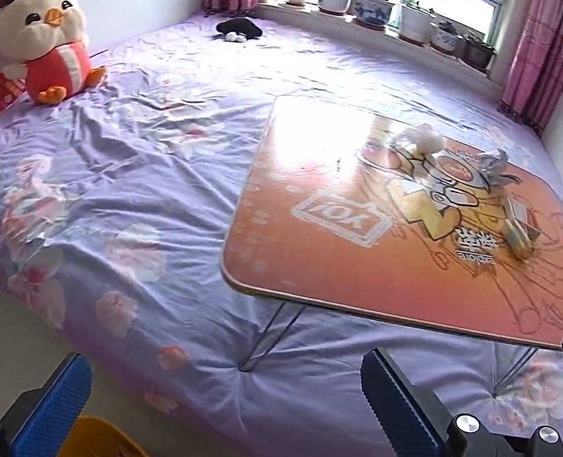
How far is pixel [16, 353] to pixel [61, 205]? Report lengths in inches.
24.9
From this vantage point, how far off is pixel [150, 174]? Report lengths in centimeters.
70.1
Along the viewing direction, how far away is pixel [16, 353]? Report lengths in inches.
30.6
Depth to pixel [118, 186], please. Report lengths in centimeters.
65.2
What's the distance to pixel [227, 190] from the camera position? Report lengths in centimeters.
71.0
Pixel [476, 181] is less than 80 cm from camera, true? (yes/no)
Yes.
